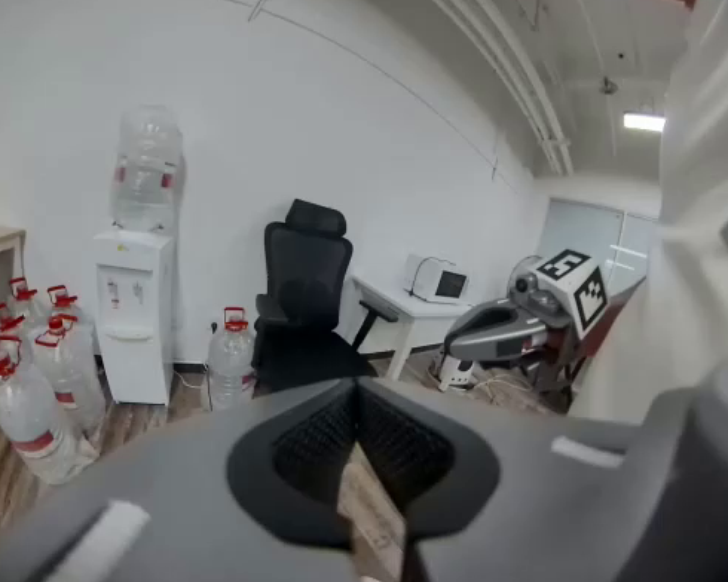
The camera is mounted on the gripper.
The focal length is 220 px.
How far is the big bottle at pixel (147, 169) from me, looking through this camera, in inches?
About 21.9 in.
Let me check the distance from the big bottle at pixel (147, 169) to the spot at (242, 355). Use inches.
About 36.1 in.
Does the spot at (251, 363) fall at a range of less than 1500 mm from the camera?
Yes.
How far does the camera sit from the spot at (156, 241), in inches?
About 27.0 in.
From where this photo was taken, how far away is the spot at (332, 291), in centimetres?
About 131.9 cm.
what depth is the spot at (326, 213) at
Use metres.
About 1.222 m.
